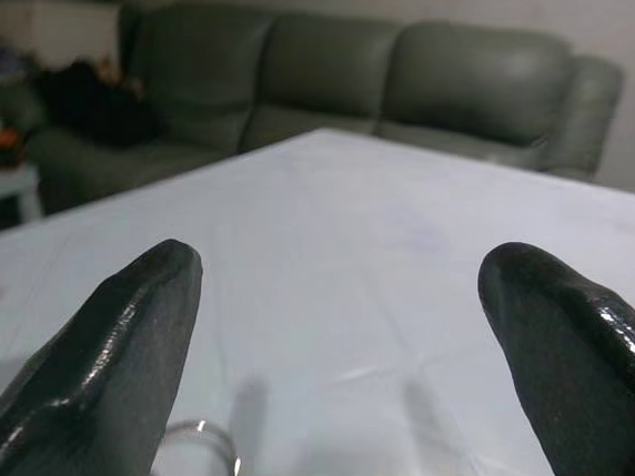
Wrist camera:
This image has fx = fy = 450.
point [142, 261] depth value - 8.1 centimeters.
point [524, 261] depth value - 8.9 centimeters.
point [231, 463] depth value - 18.6 centimeters.
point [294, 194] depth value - 48.9 centimeters.
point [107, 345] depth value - 6.1 centimeters.
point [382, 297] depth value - 32.0 centimeters.
